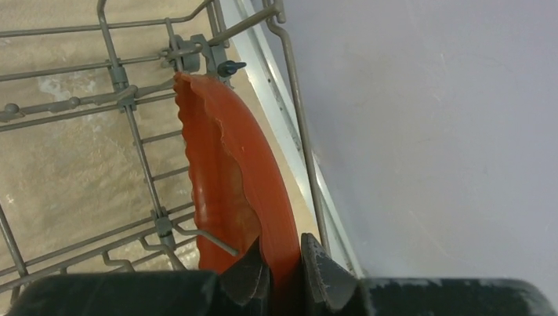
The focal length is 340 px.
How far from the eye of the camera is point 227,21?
33.3 cm

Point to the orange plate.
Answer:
[226,173]

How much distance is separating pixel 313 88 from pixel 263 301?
330 millimetres

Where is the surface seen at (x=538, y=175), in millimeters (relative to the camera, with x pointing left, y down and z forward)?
(-186, 12, 233)

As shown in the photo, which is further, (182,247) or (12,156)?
(182,247)

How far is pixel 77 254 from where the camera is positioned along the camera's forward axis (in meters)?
0.272

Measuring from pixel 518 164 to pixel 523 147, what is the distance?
1.5 cm

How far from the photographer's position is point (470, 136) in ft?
0.856

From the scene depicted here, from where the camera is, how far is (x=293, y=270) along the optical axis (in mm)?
100

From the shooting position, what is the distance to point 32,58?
0.819 feet

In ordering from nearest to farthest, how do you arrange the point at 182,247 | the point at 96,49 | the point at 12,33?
1. the point at 12,33
2. the point at 96,49
3. the point at 182,247

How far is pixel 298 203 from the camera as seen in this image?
39.8 cm

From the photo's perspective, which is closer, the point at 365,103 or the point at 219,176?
the point at 219,176

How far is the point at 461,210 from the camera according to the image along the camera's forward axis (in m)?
0.305

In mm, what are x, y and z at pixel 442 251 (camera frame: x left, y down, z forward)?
(-173, 99, 352)

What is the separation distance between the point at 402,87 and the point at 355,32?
0.065 metres

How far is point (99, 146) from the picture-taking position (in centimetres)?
27.5

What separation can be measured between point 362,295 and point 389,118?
304 millimetres
